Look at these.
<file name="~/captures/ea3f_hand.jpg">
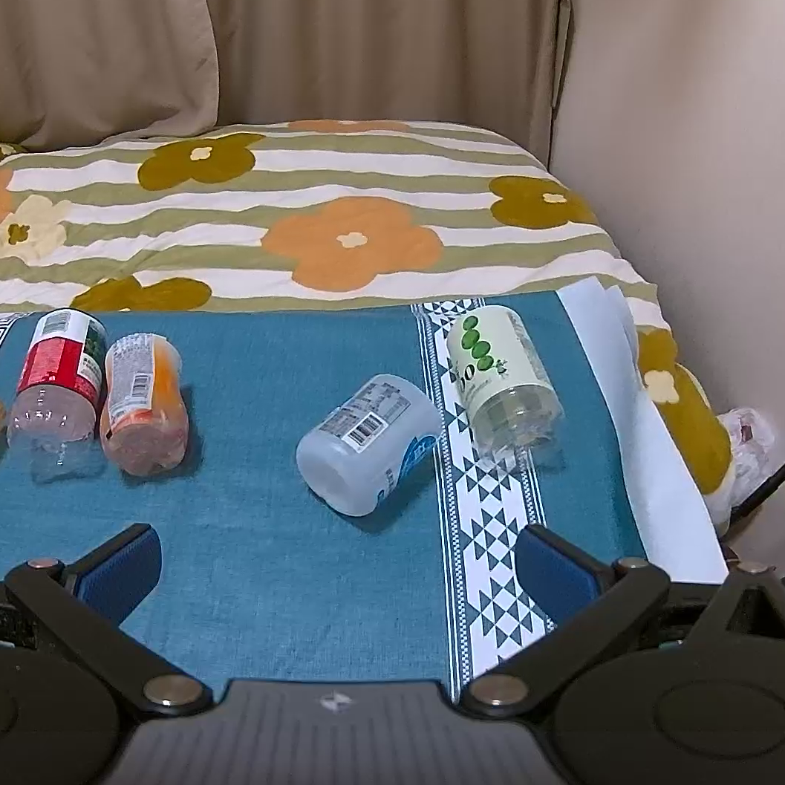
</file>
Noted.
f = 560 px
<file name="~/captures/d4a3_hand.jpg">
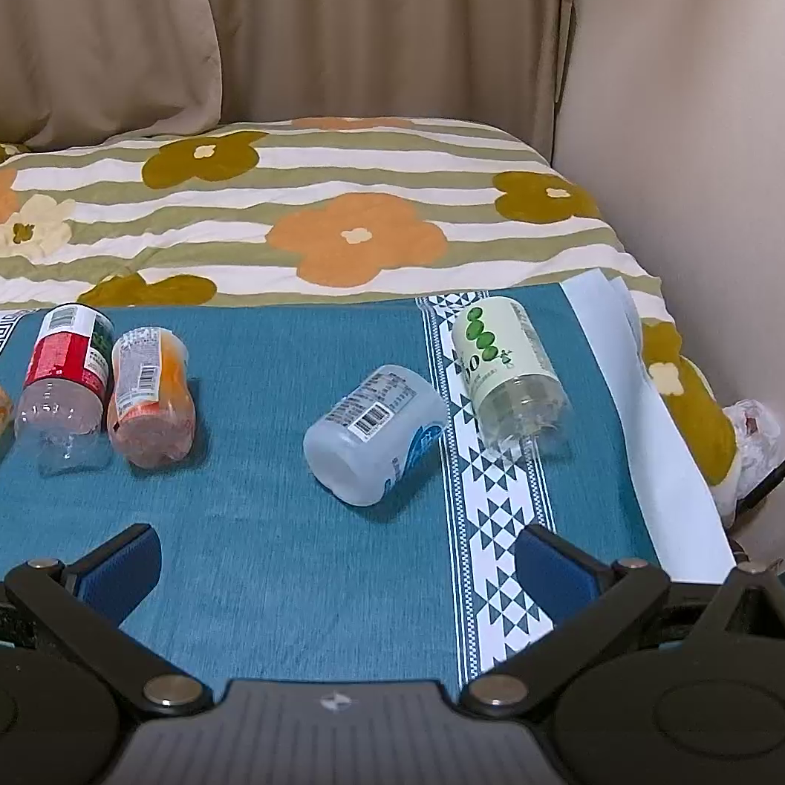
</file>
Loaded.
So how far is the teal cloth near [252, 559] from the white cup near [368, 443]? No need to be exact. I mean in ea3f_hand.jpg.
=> 10 cm
